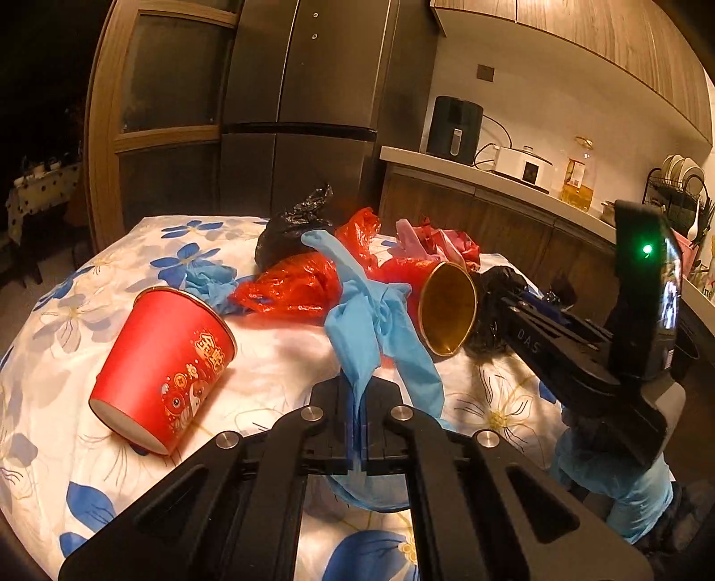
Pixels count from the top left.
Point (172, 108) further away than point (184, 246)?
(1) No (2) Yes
2
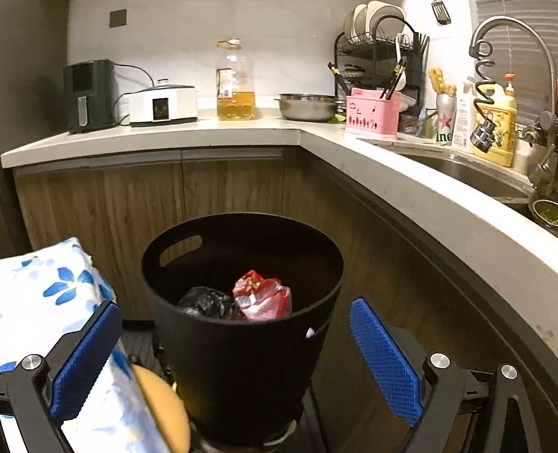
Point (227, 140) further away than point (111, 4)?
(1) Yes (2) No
2
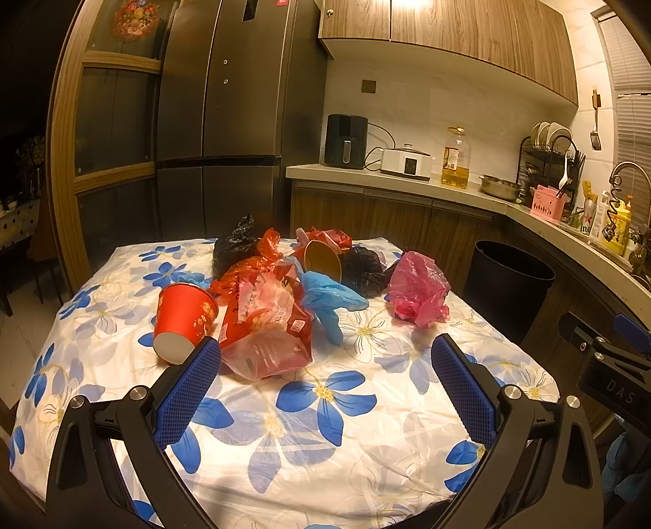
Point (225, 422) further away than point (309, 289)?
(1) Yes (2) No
2
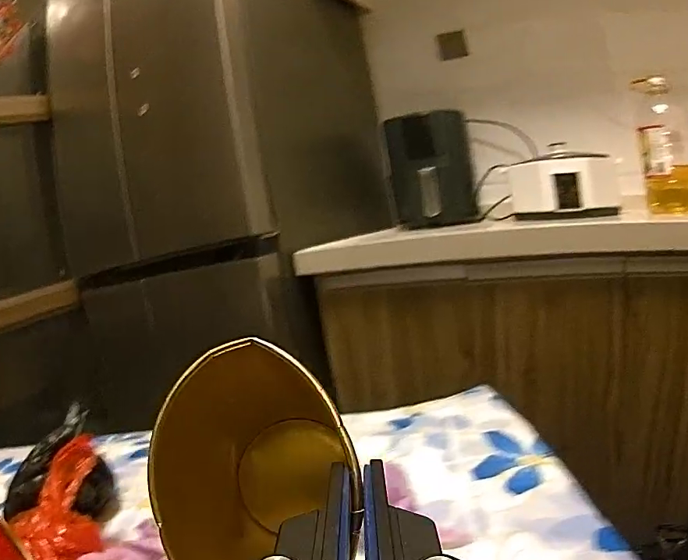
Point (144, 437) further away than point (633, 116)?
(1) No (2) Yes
1
